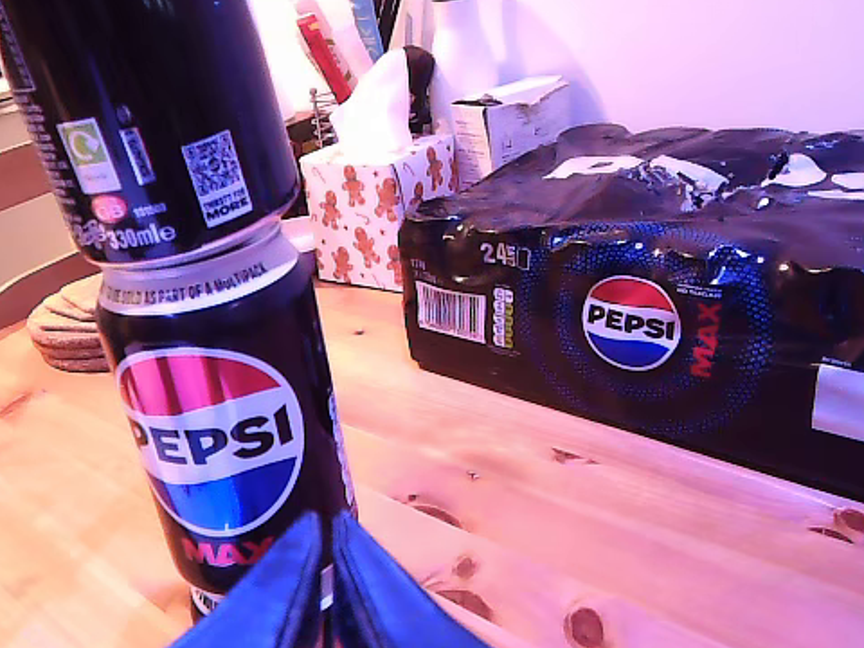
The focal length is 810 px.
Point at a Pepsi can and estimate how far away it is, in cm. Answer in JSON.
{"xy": [215, 344], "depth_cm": 21.6}
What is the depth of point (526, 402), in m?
0.55
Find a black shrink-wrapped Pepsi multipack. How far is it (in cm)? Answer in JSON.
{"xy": [666, 285], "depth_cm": 44.6}
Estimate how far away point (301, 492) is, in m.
0.24
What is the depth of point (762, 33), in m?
0.61
